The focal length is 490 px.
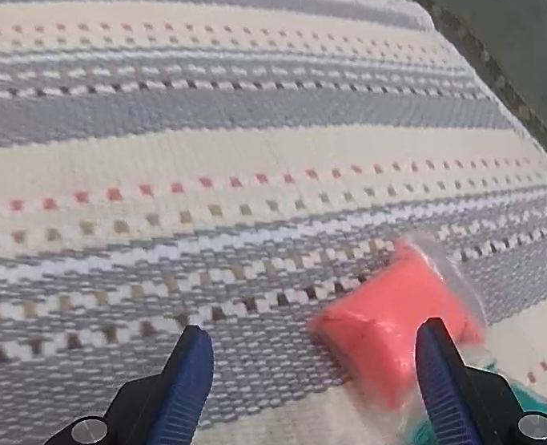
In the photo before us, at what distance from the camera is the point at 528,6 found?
0.766 m

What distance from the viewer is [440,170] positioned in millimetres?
262

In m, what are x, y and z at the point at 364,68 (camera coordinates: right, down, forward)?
(0.059, -0.101, 0.310)

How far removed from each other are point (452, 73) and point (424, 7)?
2.491ft

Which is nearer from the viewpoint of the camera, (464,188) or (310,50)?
(464,188)

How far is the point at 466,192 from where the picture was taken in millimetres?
259

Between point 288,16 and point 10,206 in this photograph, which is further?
point 288,16

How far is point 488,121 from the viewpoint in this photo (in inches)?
12.60

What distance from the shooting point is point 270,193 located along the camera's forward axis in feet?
0.692

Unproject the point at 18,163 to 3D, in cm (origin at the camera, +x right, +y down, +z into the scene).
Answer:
(-10.2, -2.3, 17.8)

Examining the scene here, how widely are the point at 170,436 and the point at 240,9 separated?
0.927ft

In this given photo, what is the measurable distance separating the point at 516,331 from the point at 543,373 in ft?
0.081

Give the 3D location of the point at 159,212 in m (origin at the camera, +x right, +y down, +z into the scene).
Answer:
(-0.044, -0.004, 0.187)

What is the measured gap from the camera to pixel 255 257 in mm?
189

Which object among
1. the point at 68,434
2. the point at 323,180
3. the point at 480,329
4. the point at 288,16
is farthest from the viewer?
the point at 288,16

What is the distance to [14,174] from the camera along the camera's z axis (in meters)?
0.174

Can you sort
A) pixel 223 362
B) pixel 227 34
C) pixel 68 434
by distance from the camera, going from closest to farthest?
pixel 68 434 → pixel 223 362 → pixel 227 34

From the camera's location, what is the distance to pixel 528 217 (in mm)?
268

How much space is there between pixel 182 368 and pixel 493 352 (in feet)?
0.500

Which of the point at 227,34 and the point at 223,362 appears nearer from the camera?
the point at 223,362

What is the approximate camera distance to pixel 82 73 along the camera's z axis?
221mm

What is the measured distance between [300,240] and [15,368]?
12.0cm

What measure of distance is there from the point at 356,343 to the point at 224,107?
0.132 metres
